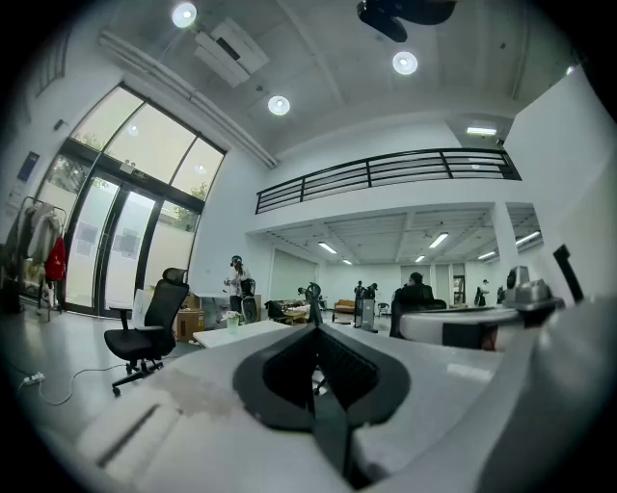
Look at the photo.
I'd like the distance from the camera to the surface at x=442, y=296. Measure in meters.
4.902 m
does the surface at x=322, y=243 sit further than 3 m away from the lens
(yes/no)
yes
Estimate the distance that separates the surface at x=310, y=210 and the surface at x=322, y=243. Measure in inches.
52.9 in
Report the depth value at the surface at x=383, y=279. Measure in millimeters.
5628 mm
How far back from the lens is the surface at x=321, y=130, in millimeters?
3335 mm
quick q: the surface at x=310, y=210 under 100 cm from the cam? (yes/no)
no
